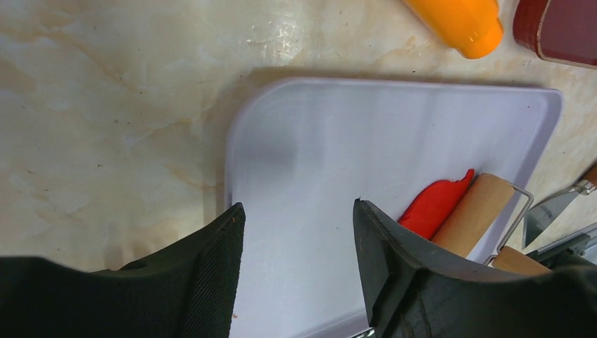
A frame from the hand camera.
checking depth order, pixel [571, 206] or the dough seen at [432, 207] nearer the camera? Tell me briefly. Closer: the dough seen at [432, 207]
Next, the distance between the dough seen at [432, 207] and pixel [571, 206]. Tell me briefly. Around 0.352 m, point to point.
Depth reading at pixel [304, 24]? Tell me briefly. Looks like 0.142 m.
